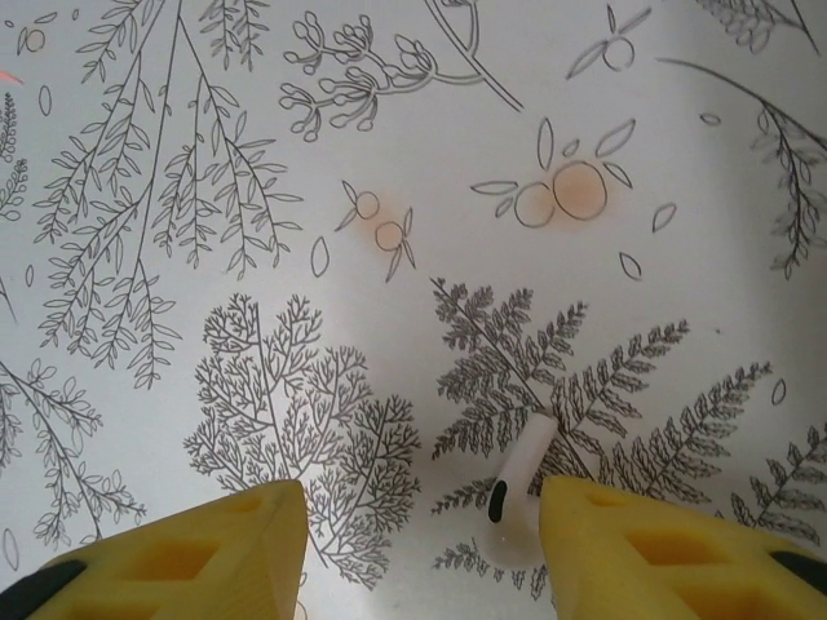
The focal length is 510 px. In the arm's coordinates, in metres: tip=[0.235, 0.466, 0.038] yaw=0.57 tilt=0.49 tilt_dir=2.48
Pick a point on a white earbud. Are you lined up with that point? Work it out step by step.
White earbud: pixel (512, 541)
Going straight down, the gripper lands at: (440, 466)
Error right in the image ~ 0.016 m
Error up in the image ~ -0.015 m
Image right, in the arm's axes = (cos(yaw), sin(yaw)) = (cos(0.57), sin(0.57)) = (0.842, 0.540)
Image up, in the arm's axes = (-sin(yaw), cos(yaw)) = (-0.540, 0.842)
Move = error right * image right + error up * image up = 0.016 * (0.842, 0.540) + (-0.015) * (-0.540, 0.842) = (0.022, -0.004) m
New position = tip + move = (0.235, 0.466) + (0.022, -0.004) = (0.257, 0.462) m
Distance to move = sqrt(0.022**2 + (-0.004)**2) = 0.022 m
Lined up (within 0.02 m)? 0.022 >= 0.02, so no
